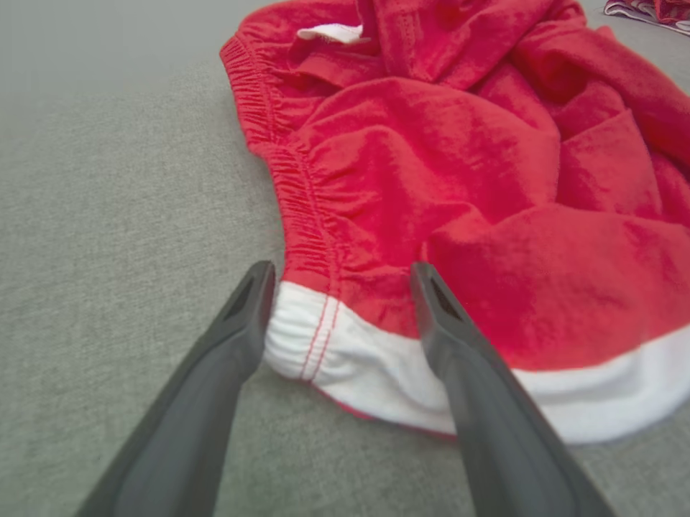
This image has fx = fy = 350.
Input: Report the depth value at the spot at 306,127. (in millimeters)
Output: It's roughly 160 mm from the lens.
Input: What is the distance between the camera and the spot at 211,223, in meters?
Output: I'd say 0.149 m.
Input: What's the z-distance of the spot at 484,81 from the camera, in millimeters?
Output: Approximately 172 mm.
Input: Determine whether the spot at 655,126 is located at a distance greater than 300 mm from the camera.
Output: no
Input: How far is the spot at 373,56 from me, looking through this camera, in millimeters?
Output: About 169 mm.
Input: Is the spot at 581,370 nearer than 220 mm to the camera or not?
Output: yes
